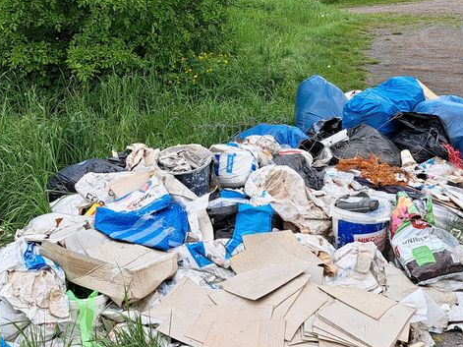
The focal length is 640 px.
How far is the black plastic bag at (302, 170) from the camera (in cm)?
480.1
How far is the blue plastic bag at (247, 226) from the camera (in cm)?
402.3
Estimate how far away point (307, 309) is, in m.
3.352
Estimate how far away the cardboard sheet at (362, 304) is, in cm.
338.5
